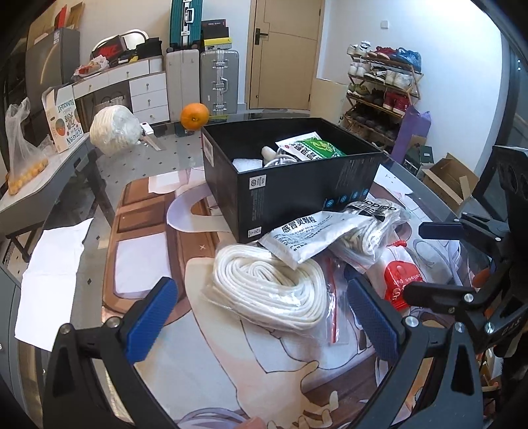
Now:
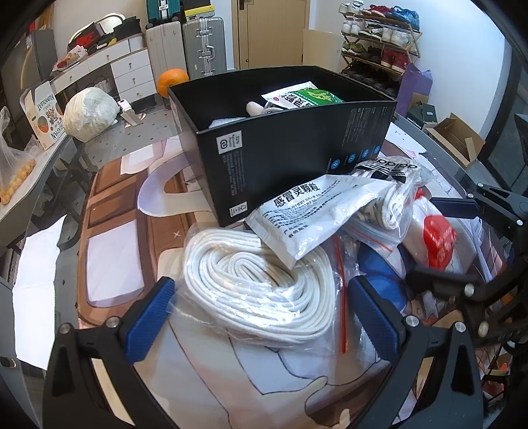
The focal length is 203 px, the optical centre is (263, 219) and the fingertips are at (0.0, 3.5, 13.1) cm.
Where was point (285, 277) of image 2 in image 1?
[289, 281]
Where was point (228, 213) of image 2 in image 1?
[247, 234]
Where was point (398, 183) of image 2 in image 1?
[378, 221]
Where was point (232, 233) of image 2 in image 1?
[251, 248]
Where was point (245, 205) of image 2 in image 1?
[259, 229]
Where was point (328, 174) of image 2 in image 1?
[323, 211]
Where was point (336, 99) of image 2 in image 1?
[334, 149]
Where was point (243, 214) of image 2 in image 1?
[257, 236]
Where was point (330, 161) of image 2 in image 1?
[326, 200]
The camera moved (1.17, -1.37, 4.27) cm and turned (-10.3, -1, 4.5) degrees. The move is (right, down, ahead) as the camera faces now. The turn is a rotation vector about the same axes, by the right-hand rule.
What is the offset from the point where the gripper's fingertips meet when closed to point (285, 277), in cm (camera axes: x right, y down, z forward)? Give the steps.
Match in image 1: (289, 281)
Lens distortion: small
With the camera's turn undone = (289, 281) rotated by (10.3, 1, -4.5) degrees = (295, 241)
Disparity in y = 241 - 277 = -36 px
Pixels from centre = 241 - 219 = 22 px
Depth = (focal length * move down - pixels from centre * move ahead) / disparity = (203 * (-1.37) - 22 * 4.27) / (-36) = (-278.11 - 93.94) / (-36) = -372.05 / (-36) = 10.3 cm
Right of the camera: about 1.2 cm
Down from the camera: about 3.1 cm
Offset = (right, down, depth) - fingertips = (1.2, 3.1, 10.3) - (0.0, 3.5, 13.1) = (1.2, -0.4, -2.8) cm
Is that point where the fingertips would close? maybe
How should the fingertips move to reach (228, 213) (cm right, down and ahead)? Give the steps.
Match in image 1: (247, 234)
Lens distortion: small
With the camera's turn undone = (247, 234) rotated by (10.3, 1, -4.5) degrees = (250, 199)
Disparity in x = 250 - 228 = 22 px
Pixels from centre = 250 - 263 = -13 px
Depth = (focal length * move right - pixels from centre * move ahead) / disparity = (203 * 1.17 - (-13) * 4.27) / 22 = (237.51 - (-55.51)) / 22 = 293.02 / 22 = 13.3 cm
Right of the camera = (x - centre x) * depth / focal length = (228 - 263) * 13.3 / 203 = -2.3 cm
Down from the camera = (y - centre y) * depth / focal length = (213 - 219) * 13.3 / 203 = -0.4 cm
Offset = (right, down, depth) - fingertips = (-2.3, -0.4, 13.3) - (0.0, 3.5, 13.1) = (-2.3, -3.9, 0.2) cm
Is that point where the fingertips would close? no
